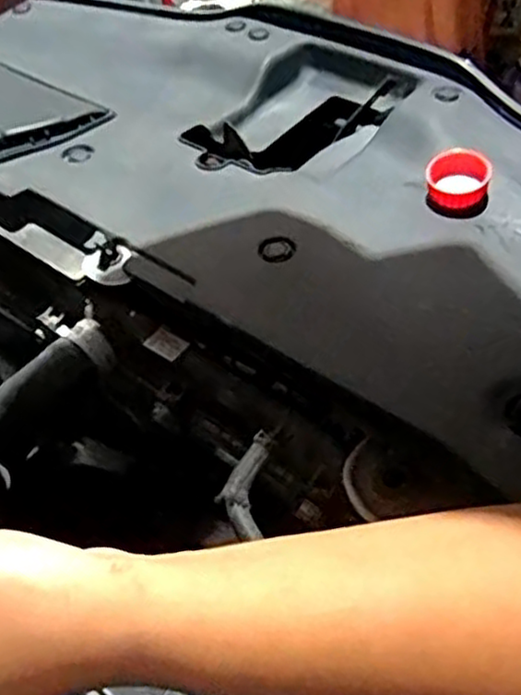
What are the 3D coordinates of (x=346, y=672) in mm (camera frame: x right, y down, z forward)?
(26, 100, 214)

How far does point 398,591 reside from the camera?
224 millimetres

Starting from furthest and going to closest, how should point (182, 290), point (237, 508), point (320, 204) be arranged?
point (320, 204), point (182, 290), point (237, 508)

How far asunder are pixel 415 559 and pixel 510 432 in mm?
183

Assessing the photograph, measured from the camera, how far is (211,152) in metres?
0.62

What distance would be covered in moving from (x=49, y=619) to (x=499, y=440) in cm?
26.6

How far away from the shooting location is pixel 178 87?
0.69 metres

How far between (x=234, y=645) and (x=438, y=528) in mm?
83

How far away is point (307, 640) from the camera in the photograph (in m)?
0.22

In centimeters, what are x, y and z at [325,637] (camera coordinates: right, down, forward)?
(2.0, 9.0, 21.7)

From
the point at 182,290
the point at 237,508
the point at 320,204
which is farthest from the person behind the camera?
the point at 320,204

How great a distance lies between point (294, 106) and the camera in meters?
0.68

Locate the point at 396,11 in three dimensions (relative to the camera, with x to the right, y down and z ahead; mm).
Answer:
(279, -680, 1525)

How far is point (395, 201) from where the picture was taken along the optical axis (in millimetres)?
543

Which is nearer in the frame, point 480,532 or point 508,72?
point 480,532

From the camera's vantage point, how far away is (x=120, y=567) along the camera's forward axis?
0.23 meters

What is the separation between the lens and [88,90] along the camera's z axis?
686mm

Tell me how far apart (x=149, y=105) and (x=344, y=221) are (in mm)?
252

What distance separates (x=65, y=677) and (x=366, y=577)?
10.0 cm

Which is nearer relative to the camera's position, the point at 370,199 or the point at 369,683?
the point at 369,683

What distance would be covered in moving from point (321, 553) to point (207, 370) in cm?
27.9

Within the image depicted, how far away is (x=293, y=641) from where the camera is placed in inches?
8.53
